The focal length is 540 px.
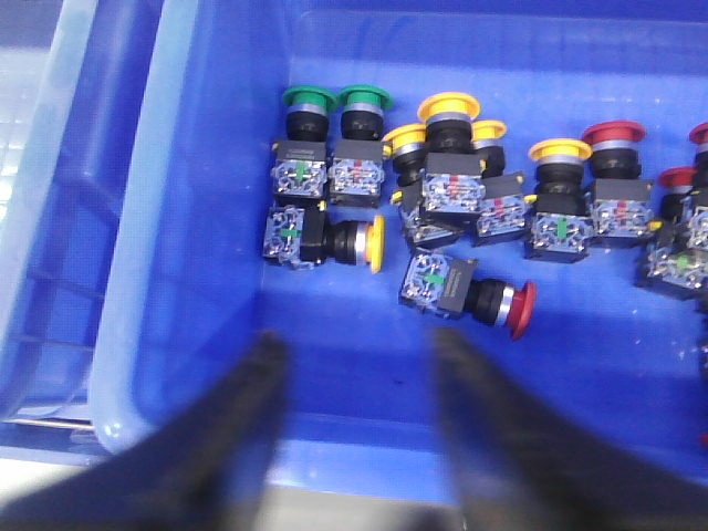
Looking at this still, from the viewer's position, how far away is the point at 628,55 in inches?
15.58

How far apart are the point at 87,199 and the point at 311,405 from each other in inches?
7.13

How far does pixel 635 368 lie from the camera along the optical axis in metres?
0.340

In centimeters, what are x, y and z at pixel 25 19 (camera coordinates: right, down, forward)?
(-25.3, -17.2, 42.3)

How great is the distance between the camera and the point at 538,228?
13.32 inches

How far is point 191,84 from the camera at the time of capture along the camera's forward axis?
0.762ft

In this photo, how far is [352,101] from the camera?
36.1cm

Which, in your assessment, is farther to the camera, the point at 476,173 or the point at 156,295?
the point at 476,173

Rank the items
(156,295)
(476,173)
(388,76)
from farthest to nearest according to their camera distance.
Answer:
(388,76) → (476,173) → (156,295)

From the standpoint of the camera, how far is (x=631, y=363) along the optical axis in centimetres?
34.1

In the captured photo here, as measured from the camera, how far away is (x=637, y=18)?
1.308 ft

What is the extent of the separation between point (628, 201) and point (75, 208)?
308 mm

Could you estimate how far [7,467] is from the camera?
64 mm

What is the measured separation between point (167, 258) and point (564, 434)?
0.563 ft

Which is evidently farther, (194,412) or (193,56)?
(193,56)

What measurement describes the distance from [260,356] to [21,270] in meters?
0.151

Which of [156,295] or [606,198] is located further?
[606,198]

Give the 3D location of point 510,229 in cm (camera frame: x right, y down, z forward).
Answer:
(9.7, -0.8, 33.9)

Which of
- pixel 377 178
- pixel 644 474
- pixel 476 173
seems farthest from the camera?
pixel 377 178

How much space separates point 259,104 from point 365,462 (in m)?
0.223

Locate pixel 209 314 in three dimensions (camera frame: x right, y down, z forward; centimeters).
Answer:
(-7.2, 3.5, 26.9)

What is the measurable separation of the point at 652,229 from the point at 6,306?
1.119 feet

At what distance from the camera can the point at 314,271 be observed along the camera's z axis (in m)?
0.359
